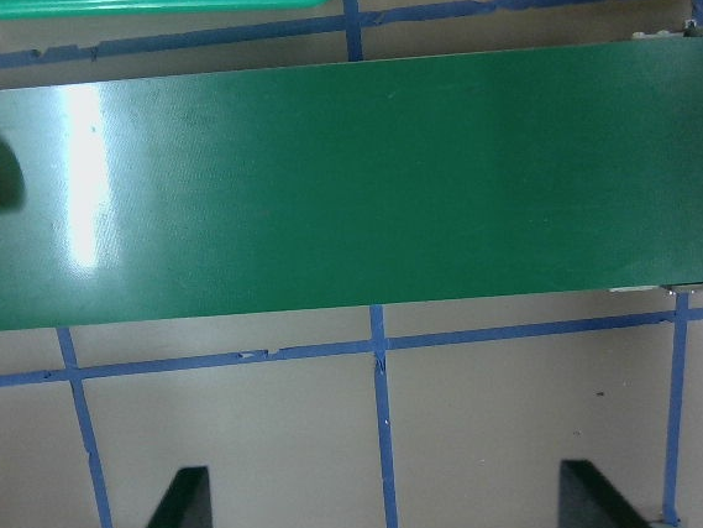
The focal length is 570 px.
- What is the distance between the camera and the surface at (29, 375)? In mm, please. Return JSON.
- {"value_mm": 454}
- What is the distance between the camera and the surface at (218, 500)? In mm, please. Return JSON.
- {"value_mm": 488}
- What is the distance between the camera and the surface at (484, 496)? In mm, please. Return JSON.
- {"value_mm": 493}
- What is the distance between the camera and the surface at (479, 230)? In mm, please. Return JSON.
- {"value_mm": 359}
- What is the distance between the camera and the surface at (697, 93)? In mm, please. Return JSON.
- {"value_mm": 344}
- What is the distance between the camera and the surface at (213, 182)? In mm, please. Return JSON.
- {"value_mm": 349}
